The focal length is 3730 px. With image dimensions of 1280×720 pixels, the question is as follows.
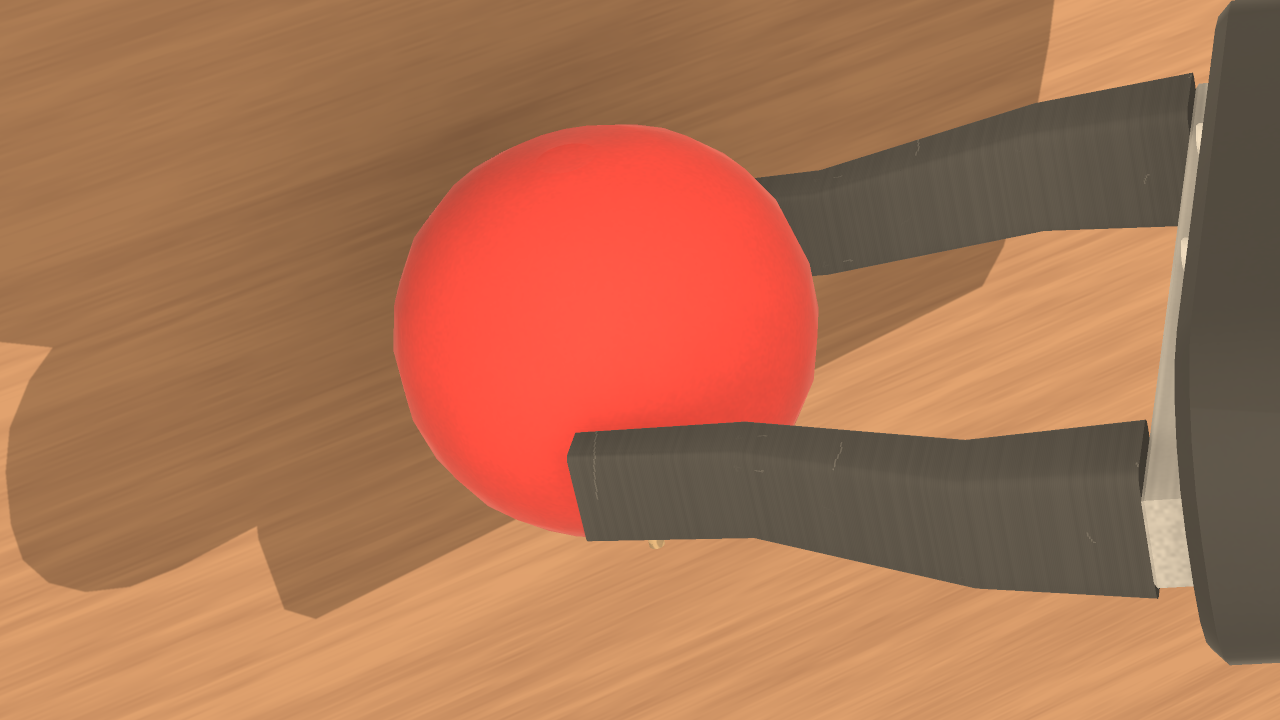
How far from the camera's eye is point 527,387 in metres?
0.54

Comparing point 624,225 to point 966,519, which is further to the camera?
point 624,225

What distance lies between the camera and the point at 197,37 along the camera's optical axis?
0.55m

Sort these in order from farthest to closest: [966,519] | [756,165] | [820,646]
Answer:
[820,646] > [756,165] > [966,519]

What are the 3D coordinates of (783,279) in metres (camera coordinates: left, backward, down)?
(-0.021, -0.555, -0.012)

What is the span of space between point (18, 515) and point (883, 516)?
0.14m

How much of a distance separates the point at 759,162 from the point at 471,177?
3.24 inches

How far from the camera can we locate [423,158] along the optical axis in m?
0.59

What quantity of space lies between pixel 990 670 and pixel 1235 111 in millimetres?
225

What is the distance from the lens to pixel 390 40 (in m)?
0.57

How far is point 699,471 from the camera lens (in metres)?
0.53

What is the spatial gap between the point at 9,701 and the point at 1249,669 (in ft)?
1.04

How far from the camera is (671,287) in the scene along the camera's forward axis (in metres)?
0.54

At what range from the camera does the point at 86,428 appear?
0.57m

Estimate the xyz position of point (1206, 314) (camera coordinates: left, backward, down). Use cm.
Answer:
(-7.6, -49.9, -0.6)

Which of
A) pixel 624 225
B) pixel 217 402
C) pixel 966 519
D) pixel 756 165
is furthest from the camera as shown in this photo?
pixel 756 165

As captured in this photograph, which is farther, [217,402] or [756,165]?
[756,165]

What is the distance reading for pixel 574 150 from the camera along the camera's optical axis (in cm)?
55.9

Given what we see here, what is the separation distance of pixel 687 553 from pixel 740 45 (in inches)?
4.07

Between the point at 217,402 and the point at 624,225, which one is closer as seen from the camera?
the point at 624,225

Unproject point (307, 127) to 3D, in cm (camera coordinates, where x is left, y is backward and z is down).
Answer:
(5.1, -56.9, -3.5)

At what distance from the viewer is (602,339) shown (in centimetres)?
53.9

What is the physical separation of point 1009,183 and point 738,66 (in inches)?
2.12
